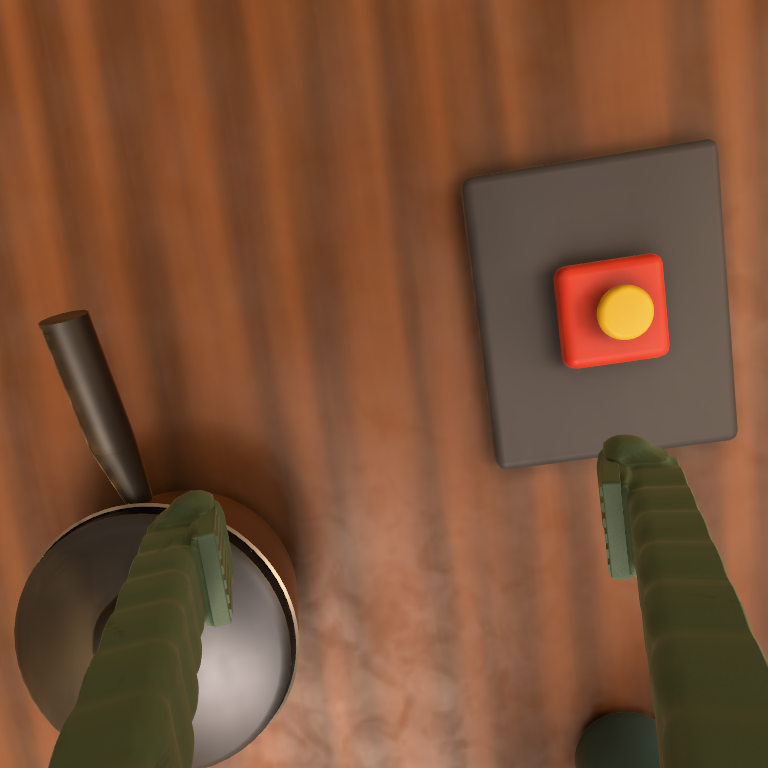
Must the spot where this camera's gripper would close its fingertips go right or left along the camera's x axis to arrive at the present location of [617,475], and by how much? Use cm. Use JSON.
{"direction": "right", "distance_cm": 6.4}

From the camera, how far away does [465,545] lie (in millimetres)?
369

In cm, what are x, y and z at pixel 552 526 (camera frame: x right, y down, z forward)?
(10.5, 8.9, 36.5)

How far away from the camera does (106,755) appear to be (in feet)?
0.314

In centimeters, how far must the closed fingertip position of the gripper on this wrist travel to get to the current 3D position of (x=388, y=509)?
14.3

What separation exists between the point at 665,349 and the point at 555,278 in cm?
7.0

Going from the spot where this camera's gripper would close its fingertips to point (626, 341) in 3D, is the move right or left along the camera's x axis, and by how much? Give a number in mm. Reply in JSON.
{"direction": "right", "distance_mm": 119}

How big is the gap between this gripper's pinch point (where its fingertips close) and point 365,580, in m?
0.166

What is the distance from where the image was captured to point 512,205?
1.057 feet

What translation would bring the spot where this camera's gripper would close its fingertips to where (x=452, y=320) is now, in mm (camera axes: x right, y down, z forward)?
(31, -88, 122)

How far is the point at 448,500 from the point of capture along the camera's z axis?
0.365m

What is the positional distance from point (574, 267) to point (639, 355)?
0.059m

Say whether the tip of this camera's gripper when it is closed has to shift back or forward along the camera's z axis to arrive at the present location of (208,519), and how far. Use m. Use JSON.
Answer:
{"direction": "back", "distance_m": 0.024}

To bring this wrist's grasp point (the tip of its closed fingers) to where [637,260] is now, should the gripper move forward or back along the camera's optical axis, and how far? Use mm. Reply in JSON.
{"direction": "forward", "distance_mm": 79}

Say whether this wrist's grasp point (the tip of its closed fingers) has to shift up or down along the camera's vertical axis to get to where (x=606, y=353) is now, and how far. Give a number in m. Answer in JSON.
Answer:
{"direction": "up", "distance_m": 0.066}

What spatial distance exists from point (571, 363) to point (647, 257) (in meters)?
0.067

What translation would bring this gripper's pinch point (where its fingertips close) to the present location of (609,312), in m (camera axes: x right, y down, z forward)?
(0.103, -0.086, 0.067)

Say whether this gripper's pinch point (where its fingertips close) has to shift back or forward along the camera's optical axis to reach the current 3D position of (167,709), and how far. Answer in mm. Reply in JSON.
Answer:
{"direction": "back", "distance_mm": 118}

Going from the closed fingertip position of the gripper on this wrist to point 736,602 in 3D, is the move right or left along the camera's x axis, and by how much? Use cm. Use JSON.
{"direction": "right", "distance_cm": 5.6}

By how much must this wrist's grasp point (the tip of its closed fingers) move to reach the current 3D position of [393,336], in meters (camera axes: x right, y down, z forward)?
(-0.005, -0.079, 0.125)
